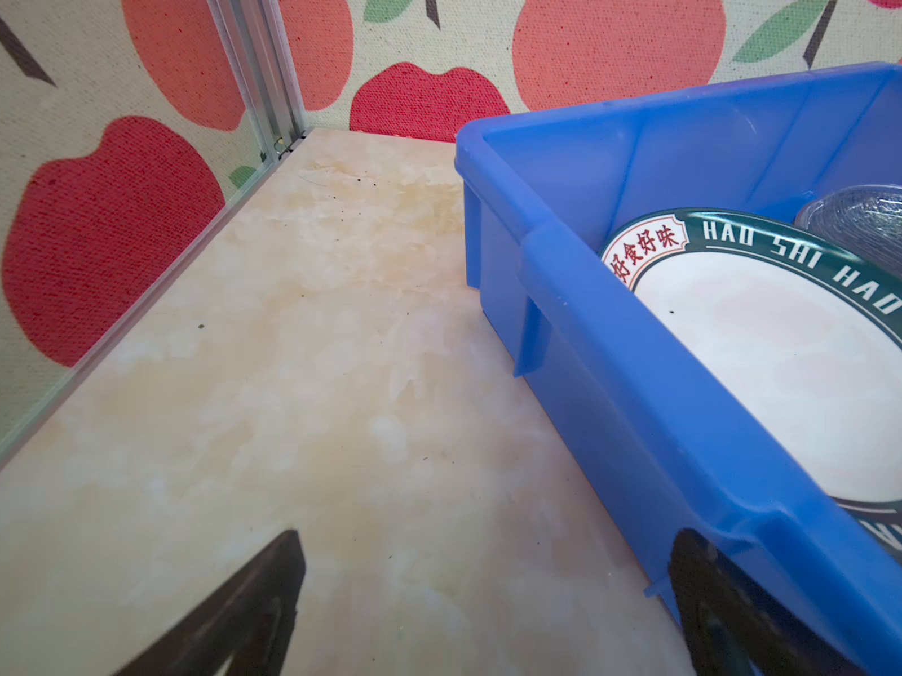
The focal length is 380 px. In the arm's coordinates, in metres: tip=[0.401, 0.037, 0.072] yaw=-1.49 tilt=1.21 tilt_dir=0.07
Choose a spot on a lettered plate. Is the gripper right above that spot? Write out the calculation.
Lettered plate: pixel (874, 386)
Going straight down, the gripper lands at: (479, 599)
Gap right in the picture ~ 0.185 m
Gap up in the picture ~ 0.073 m
Picture right, in the arm's axes = (cos(yaw), sin(yaw)) = (cos(-1.49), sin(-1.49)) = (0.081, -0.997)
Picture up, in the arm's axes = (-sin(yaw), cos(yaw)) = (0.997, 0.081)
Move = gap right * picture right + gap up * picture up = 0.185 * (0.081, -0.997) + 0.073 * (0.997, 0.081) = (0.088, -0.179) m
New position = tip + move = (0.401, 0.037) + (0.088, -0.179) = (0.489, -0.142) m
Length of the move = sqrt(0.088**2 + (-0.179)**2) = 0.199 m
Lined up (within 0.02 m)? 0.199 >= 0.02, so no
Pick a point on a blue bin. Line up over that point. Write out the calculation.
Blue bin: pixel (754, 146)
Going straight down, the gripper lands at: (479, 599)
Gap right in the picture ~ 0.185 m
Gap up in the picture ~ 0.233 m
Picture right, in the arm's axes = (cos(yaw), sin(yaw)) = (cos(-1.49), sin(-1.49)) = (0.081, -0.997)
Picture up, in the arm's axes = (-sin(yaw), cos(yaw)) = (0.997, 0.081)
Move = gap right * picture right + gap up * picture up = 0.185 * (0.081, -0.997) + 0.233 * (0.997, 0.081) = (0.247, -0.166) m
New position = tip + move = (0.401, 0.037) + (0.247, -0.166) = (0.648, -0.129) m
Length of the move = sqrt(0.247**2 + (-0.166)**2) = 0.298 m
Lined up already (within 0.02 m)? 0.298 >= 0.02, so no
